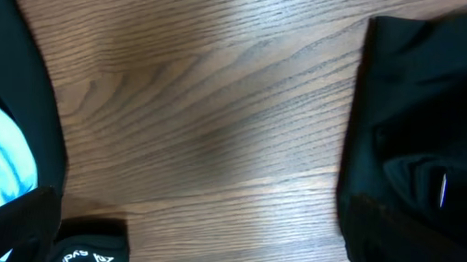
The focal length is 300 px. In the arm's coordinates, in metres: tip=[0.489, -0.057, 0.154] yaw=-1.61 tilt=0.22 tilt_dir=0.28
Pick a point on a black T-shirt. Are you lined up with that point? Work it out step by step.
Black T-shirt: at (425, 115)
Where the gripper would land: (217, 91)
Gap right in the picture ≈ 0.163 m
Gap up in the picture ≈ -0.014 m
Picture right, in the arm's axes = (cos(yaw), sin(yaw)) = (cos(-1.61), sin(-1.61)) = (-0.039, -0.999)
Picture up, in the arm's axes = (-sin(yaw), cos(yaw)) = (0.999, -0.039)
Move = gap right × picture right + gap up × picture up = 0.163 × (-0.039, -0.999) + (-0.014) × (0.999, -0.039) = (-0.020, -0.162) m
Goal = tip + move = (0.489, -0.057) + (-0.020, -0.162) = (0.469, -0.219) m
Distance to move = √((-0.020)² + (-0.162)²) = 0.163 m
Lined up (within 0.02 m)? 0.163 ≥ 0.02, so no
